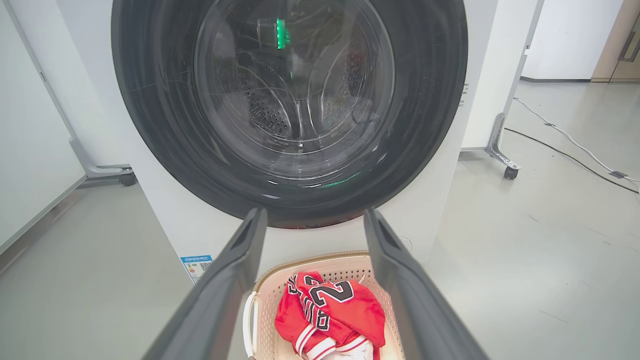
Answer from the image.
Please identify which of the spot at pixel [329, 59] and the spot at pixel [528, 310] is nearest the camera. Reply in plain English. The spot at pixel [329, 59] is closest.
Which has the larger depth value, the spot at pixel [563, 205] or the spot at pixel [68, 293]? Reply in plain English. The spot at pixel [563, 205] sits farther back.
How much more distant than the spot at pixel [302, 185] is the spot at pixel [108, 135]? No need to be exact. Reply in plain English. Around 46 cm deeper.
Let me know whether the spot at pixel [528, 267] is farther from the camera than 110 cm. No
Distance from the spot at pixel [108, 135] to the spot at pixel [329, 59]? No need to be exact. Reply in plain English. Just about 96 cm.
